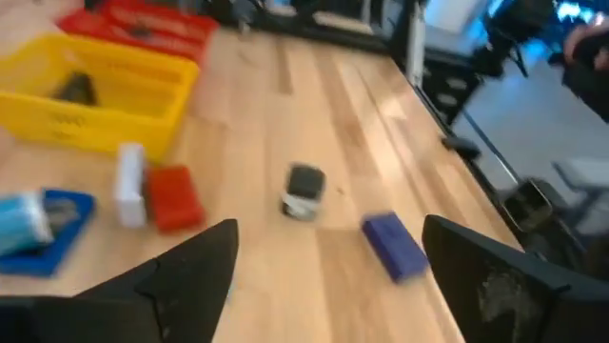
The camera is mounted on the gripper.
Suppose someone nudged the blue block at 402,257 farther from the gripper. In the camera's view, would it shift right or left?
Right.
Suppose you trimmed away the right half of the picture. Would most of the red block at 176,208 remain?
Yes.
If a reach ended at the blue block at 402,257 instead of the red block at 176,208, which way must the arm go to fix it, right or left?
Left.
